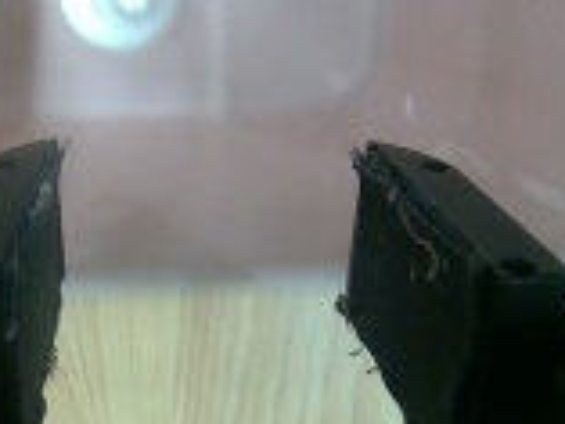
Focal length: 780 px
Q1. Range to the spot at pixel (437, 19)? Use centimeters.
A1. 25.3 cm

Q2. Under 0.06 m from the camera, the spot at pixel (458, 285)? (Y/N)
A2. N

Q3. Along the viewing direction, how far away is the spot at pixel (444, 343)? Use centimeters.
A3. 8.7 cm

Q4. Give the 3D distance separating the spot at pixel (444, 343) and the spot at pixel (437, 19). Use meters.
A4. 0.184 m

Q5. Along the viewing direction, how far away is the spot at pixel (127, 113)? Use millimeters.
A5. 244 mm

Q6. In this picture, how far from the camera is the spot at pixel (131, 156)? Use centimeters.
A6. 24.9 cm

